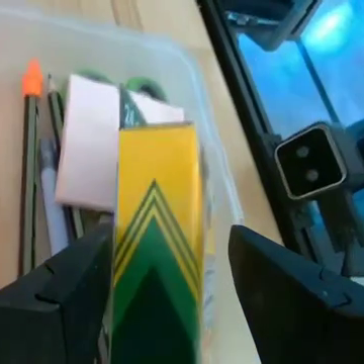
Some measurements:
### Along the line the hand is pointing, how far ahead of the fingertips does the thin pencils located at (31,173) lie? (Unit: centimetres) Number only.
6.2

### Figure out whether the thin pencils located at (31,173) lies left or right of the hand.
left

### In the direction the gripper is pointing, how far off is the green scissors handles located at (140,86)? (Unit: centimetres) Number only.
13.1

